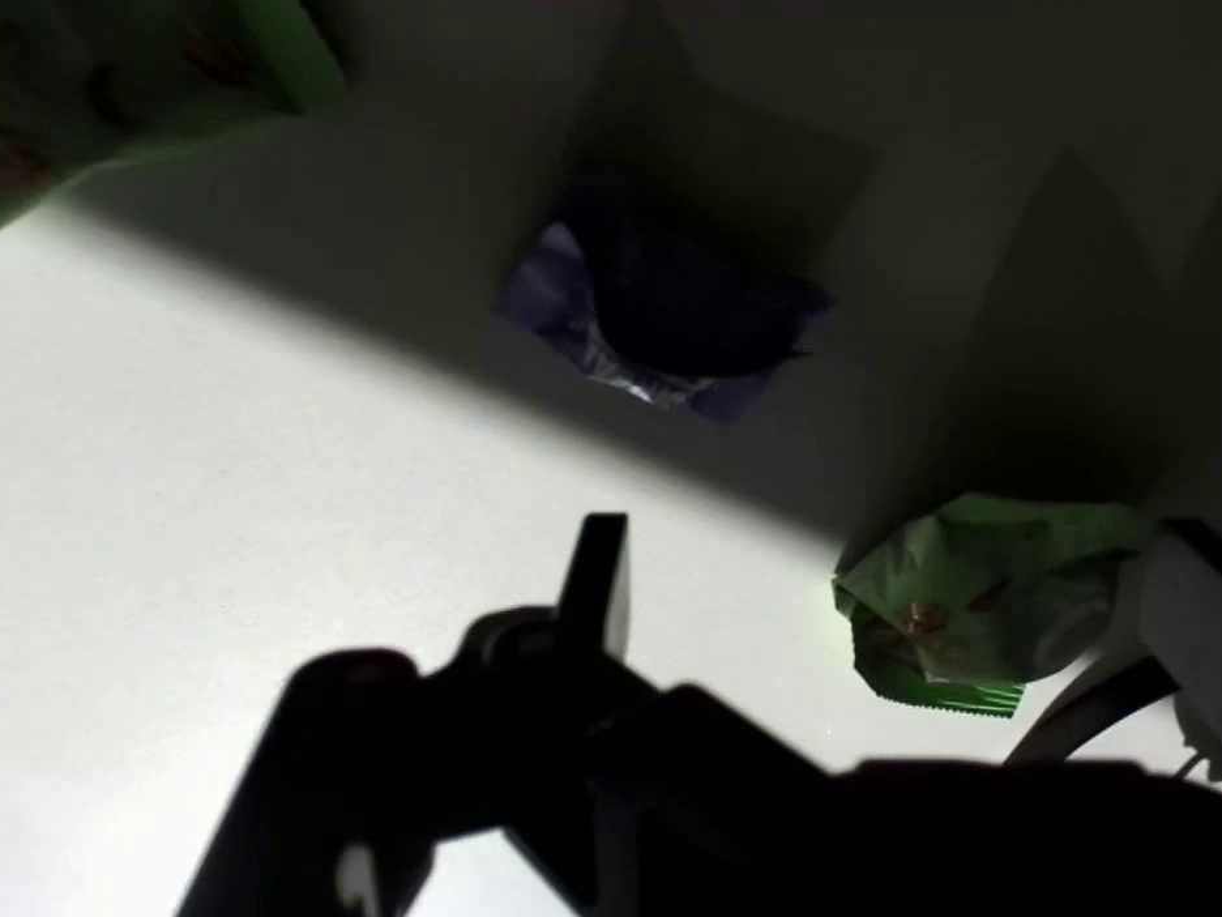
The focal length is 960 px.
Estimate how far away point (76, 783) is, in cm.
29.0
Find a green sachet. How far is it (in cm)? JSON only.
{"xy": [974, 601], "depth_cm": 24.8}
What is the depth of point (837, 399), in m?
0.249
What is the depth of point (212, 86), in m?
0.184
